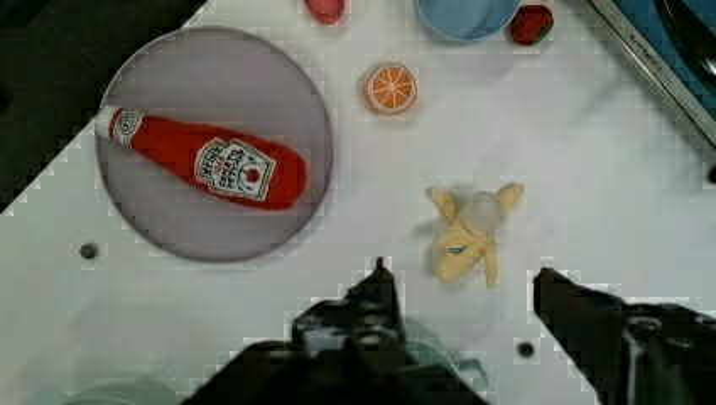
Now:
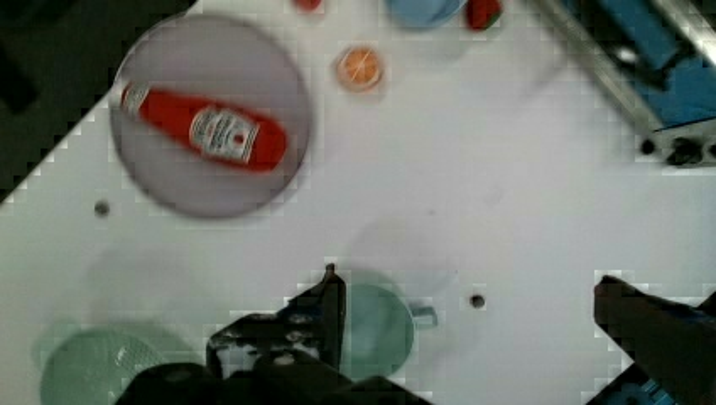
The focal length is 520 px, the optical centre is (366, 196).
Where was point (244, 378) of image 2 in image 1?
on the gripper
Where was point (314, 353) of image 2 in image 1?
on the gripper
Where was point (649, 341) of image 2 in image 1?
on the gripper
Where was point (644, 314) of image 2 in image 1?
on the gripper
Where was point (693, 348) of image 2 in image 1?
on the gripper
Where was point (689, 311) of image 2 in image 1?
on the gripper
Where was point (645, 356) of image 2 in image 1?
on the gripper
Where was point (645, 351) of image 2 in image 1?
on the gripper
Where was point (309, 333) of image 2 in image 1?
on the gripper
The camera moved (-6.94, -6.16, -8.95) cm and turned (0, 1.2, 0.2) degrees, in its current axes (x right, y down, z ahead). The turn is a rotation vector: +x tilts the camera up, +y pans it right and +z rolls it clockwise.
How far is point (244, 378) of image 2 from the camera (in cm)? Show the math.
Match in image 1: it moves with the camera, so can't triangulate
Depth ≈ 10.5 cm
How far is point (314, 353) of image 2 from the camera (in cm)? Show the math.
Match in image 1: it moves with the camera, so can't triangulate
Depth ≈ 10.8 cm
